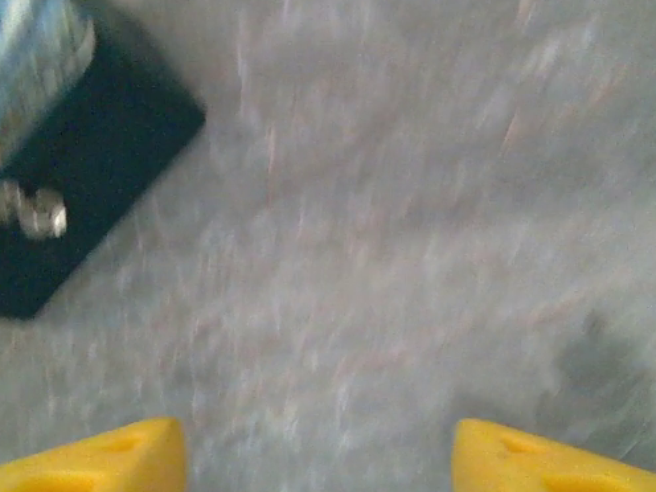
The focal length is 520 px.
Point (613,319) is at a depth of 168mm.
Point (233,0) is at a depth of 278mm.
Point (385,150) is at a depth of 218mm.
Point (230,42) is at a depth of 272mm.
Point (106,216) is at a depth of 269mm.
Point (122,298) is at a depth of 266mm.
